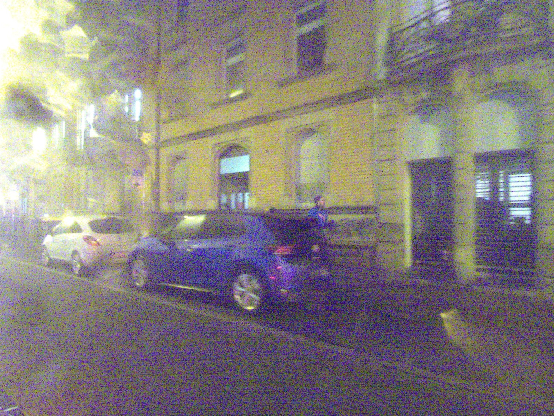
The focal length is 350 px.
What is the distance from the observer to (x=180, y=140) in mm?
12157

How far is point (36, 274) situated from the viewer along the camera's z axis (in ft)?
28.1

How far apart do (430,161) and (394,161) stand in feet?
2.86

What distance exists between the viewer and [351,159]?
8216 millimetres

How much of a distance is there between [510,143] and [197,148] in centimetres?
879

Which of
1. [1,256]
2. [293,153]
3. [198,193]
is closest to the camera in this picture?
[293,153]

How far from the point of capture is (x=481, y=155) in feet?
23.6

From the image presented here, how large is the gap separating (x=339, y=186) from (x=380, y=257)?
6.14 ft

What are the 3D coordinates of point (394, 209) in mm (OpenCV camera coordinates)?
(2495, 36, 7548)

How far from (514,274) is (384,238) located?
2.39 meters

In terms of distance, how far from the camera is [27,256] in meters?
12.9

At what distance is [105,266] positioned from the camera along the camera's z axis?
808 cm

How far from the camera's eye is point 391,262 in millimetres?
7435

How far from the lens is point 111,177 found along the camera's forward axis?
1480 cm

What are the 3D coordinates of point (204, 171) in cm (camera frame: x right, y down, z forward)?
(-245, -119, 1150)

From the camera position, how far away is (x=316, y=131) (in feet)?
29.6

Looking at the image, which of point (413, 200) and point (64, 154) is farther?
point (64, 154)

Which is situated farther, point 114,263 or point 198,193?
point 198,193

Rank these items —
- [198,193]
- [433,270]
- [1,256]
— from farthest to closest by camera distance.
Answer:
[1,256] > [198,193] > [433,270]

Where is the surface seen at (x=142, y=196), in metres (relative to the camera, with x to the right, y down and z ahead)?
(-5.34, -0.43, 13.40)

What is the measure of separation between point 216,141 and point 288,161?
304cm

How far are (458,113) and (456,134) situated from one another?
0.38 meters

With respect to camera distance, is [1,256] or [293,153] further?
[1,256]
